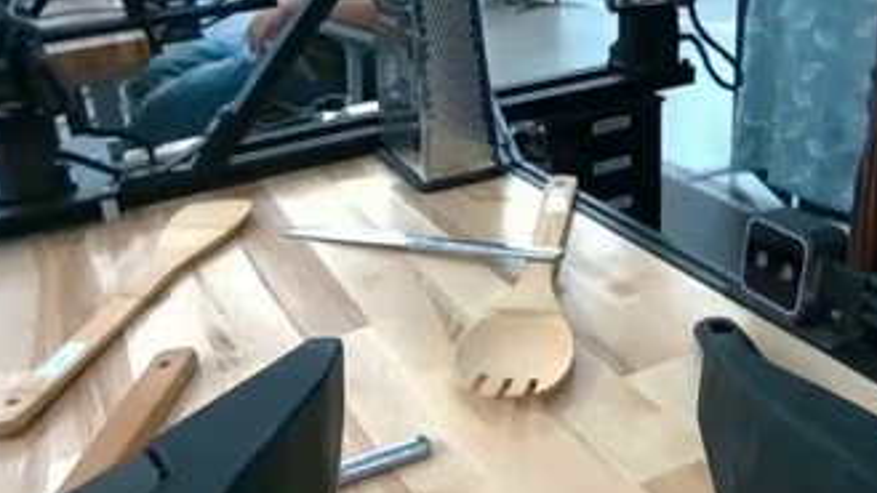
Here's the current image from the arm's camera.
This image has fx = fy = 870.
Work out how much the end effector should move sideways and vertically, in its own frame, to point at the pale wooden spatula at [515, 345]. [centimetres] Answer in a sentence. The gripper should go 2.1 centimeters to the right and 14.7 centimeters down.
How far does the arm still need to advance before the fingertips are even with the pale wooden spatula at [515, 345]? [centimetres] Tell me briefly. Still 31.4 centimeters.
